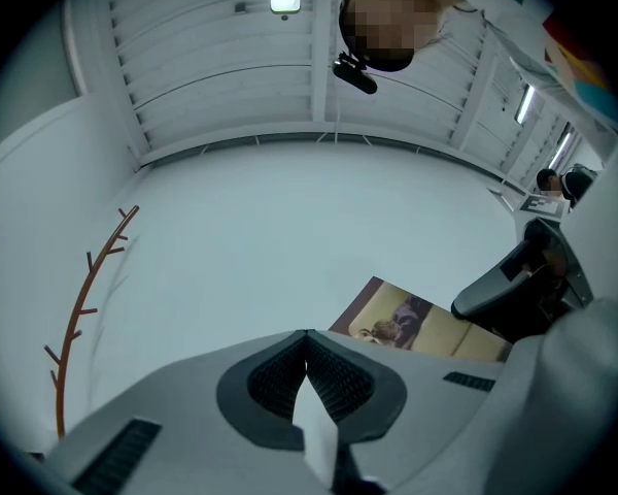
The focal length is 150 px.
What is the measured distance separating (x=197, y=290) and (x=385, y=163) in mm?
1546

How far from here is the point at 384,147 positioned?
4.672 ft

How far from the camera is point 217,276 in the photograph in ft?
1.768

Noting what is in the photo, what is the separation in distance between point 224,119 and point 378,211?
1.665 metres

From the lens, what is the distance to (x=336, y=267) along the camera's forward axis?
0.587 m

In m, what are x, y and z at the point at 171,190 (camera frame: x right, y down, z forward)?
(-1.007, -0.432, 0.887)

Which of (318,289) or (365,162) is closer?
(318,289)

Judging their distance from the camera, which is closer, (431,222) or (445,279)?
(445,279)

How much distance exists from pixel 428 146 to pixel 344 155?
1.165 m

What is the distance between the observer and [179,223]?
69.4 cm

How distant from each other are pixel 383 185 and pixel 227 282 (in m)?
1.064

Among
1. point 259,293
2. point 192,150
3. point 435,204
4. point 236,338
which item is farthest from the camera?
point 192,150

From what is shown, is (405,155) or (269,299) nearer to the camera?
(269,299)

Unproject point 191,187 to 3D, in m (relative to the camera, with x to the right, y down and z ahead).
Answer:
(-0.822, -0.431, 0.899)

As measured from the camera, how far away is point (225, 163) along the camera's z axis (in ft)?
3.568

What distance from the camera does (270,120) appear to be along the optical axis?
1258 mm

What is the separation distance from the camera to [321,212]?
30.01 inches

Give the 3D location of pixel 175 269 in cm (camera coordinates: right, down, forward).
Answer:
(-56.8, 9.0, 53.7)

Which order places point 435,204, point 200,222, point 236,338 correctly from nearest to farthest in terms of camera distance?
point 236,338, point 200,222, point 435,204

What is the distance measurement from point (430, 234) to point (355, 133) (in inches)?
47.04

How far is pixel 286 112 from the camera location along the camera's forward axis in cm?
123.4

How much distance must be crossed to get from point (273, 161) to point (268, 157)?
0.101m

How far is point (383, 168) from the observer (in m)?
1.108
